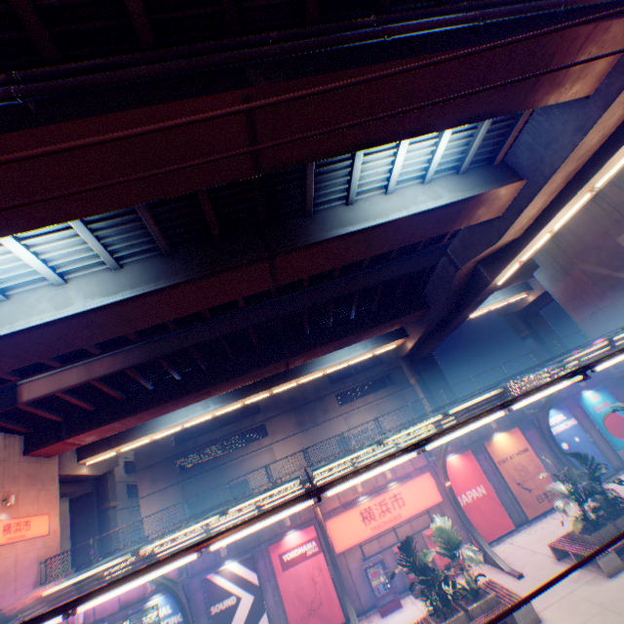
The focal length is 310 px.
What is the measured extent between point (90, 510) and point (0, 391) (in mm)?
14744

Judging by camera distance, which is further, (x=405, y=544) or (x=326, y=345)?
(x=326, y=345)

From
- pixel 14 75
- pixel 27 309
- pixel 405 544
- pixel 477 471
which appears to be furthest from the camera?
pixel 477 471

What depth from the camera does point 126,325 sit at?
37.4 ft

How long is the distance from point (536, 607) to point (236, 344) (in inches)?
697

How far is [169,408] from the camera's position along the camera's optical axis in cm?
2041

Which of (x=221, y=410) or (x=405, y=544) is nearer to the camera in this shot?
(x=405, y=544)

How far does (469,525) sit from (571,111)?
18744mm

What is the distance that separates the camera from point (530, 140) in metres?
12.5

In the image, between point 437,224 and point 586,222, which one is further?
point 586,222

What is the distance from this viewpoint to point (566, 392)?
21.1 meters

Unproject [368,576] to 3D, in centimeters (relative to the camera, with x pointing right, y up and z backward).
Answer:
(279, -1318, -1553)

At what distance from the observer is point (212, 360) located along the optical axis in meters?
20.5

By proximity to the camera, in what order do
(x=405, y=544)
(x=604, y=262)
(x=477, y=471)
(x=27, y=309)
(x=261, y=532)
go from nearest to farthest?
(x=27, y=309) < (x=405, y=544) < (x=261, y=532) < (x=477, y=471) < (x=604, y=262)

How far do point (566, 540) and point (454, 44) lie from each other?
18.5 m

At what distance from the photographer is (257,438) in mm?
39562

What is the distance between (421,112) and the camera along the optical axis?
333 inches

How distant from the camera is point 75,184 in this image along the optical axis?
21.9 ft

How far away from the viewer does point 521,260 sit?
1723 centimetres

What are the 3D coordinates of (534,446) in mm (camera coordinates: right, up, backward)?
(13947, -8392, -19531)

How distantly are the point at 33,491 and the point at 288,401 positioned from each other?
2632cm

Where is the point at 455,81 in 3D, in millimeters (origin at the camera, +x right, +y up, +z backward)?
(3706, 5941, -8039)

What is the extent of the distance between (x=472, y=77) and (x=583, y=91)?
5.13 meters
